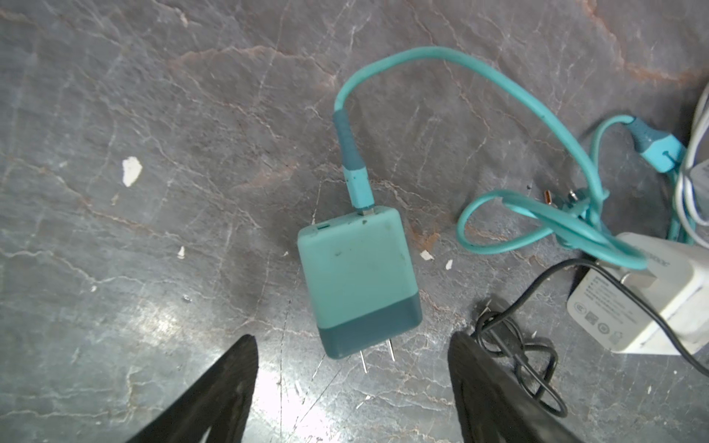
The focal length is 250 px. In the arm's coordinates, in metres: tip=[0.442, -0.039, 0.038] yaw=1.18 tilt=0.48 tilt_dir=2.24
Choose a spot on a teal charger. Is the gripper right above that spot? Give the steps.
Teal charger: at (358, 283)
Where the gripper would land: (352, 352)
Gap right in the picture ≈ 0.002 m
Gap up in the picture ≈ 0.025 m
Picture right, in the arm's axes = (cos(yaw), sin(yaw)) = (cos(1.18), sin(1.18)) = (0.381, 0.925)
Picture up, in the arm's axes = (-sin(yaw), cos(yaw)) = (-0.925, 0.381)
Move = gap right × picture right + gap up × picture up = 0.002 × (0.381, 0.925) + 0.025 × (-0.925, 0.381) = (-0.022, 0.011) m
Target = tip + move = (0.442, -0.039) + (-0.022, 0.011) = (0.420, -0.028) m
Length of the move = √((-0.022)² + 0.011²) = 0.025 m
Lined up (within 0.02 m)? 0.025 ≥ 0.02, so no
